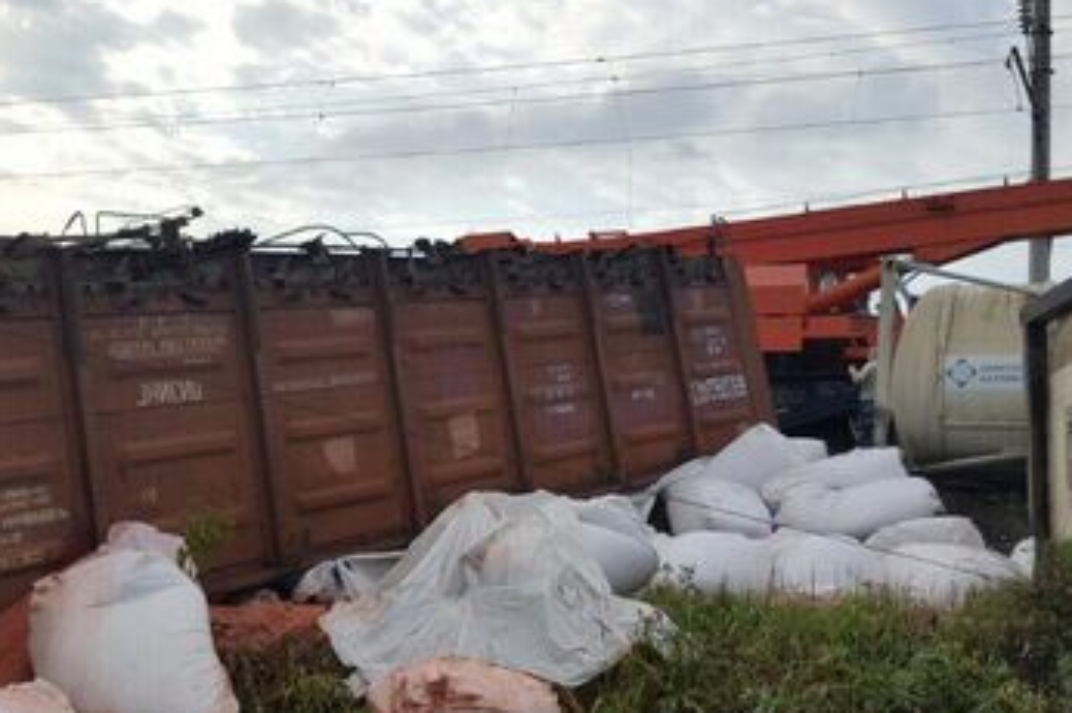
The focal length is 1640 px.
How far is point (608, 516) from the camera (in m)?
6.887
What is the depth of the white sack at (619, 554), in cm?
644.5
